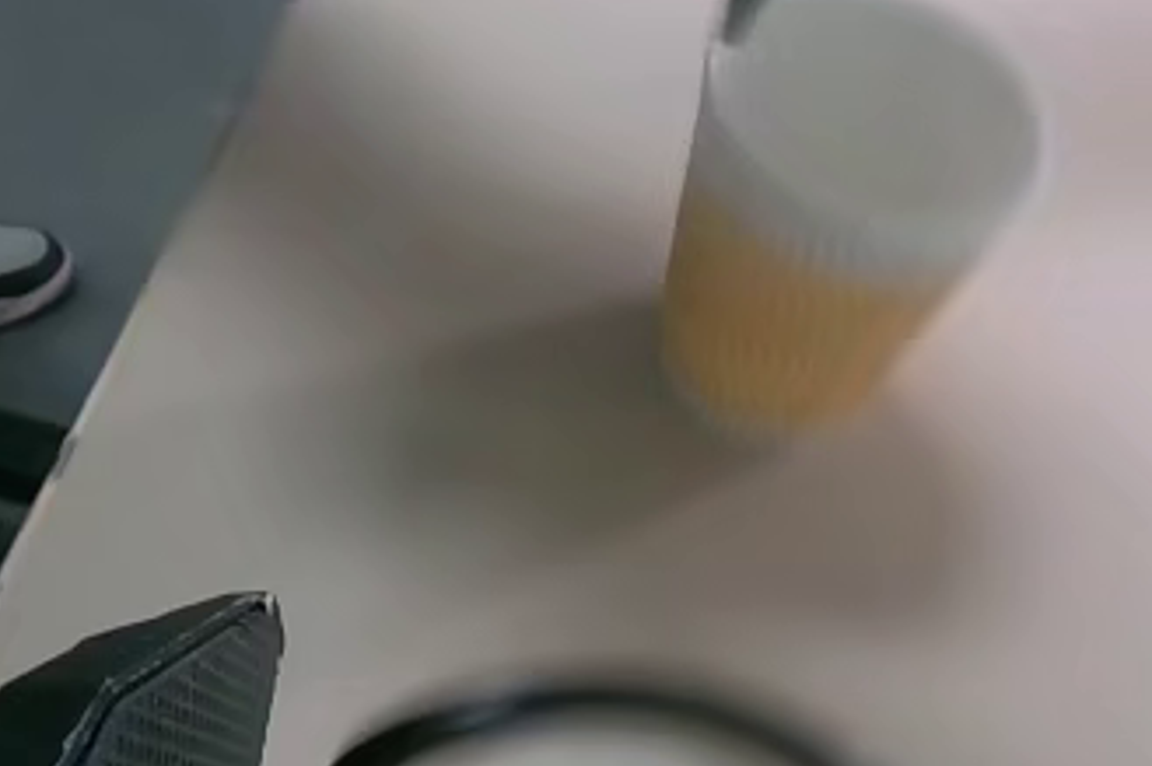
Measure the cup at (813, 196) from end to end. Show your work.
Physical size ≈ 9.7 cm
Edge pixels: (675, 379), (950, 18)
Size in pixels = √((950 - 675)² + (379 - 18)²) = 454 px
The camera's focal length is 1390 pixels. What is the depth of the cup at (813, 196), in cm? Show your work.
Depth = focal length · physical size / size in pixels = 1390 · 9.7 / 454 = 29.7 cm
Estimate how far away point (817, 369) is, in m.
0.303
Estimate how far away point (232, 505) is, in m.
0.288
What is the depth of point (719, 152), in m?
0.269
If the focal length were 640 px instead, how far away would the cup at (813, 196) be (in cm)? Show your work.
Depth = focal length · physical size / size in pixels = 640 · 9.7 / 454 = 13.7 cm
